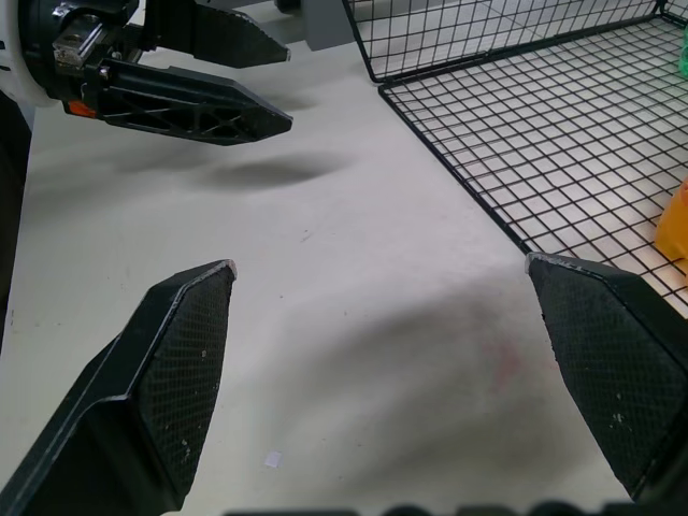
Depth to the point at <320, 46>, please. Give it in mm. 350
If you stretched a string from the point at <278, 203> straight to the point at <229, 215>, how long would it be, in mm? 28
distance camera the point at <278, 203>
Give it in mm. 237
is the point at <224, 119> closer than 130 mm to the camera
True or false? false
Would you say the point at <229, 215> or the point at <135, 472> is farther from the camera? point at <229, 215>
is the point at <654, 153> closer than 140 mm to the camera
True or false? false
Camera-to-point at <606, 323> range, in mm? 74
distance from the point at <606, 323> to the point at <224, 119>, in mm? 160
